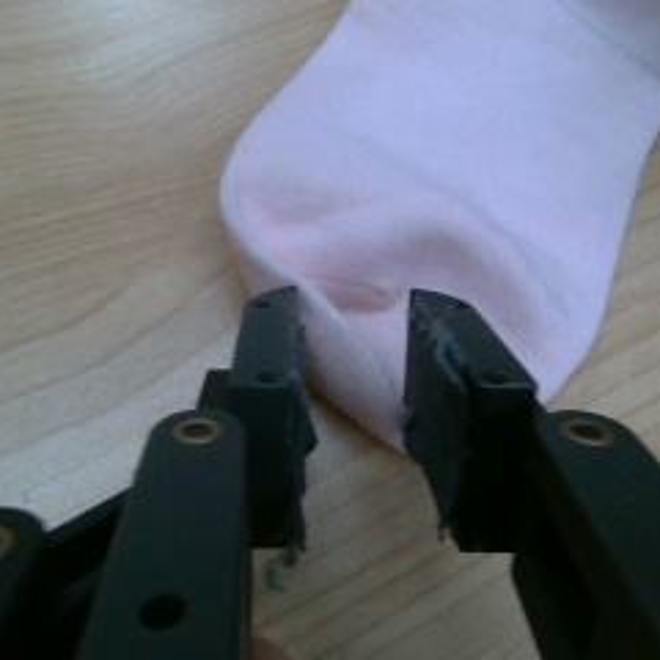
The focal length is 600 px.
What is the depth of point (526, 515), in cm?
7.3
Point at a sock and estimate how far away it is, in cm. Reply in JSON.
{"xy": [433, 171], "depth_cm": 11.7}
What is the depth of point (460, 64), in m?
0.143
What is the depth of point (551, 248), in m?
0.115
